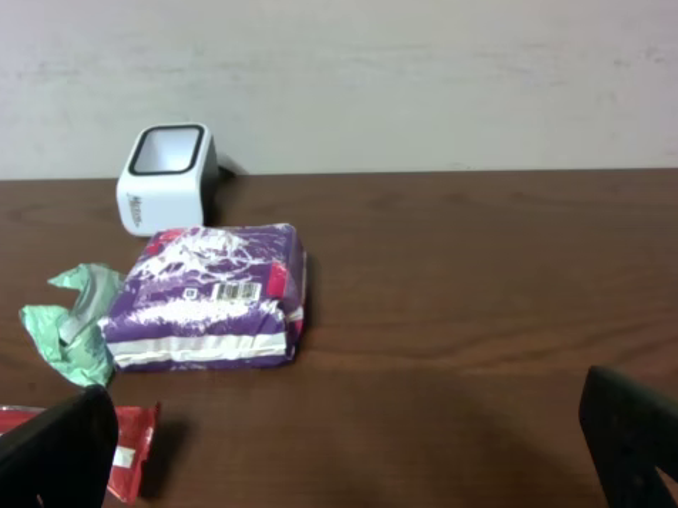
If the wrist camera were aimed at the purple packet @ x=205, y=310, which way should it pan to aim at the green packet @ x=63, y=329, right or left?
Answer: left
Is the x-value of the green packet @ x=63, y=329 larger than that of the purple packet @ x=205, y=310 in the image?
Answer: no
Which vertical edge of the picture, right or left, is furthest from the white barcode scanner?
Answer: right
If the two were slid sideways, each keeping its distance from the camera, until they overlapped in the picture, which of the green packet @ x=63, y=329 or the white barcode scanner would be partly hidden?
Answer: the white barcode scanner
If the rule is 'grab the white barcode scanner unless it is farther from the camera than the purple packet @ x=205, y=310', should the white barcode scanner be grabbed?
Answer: no
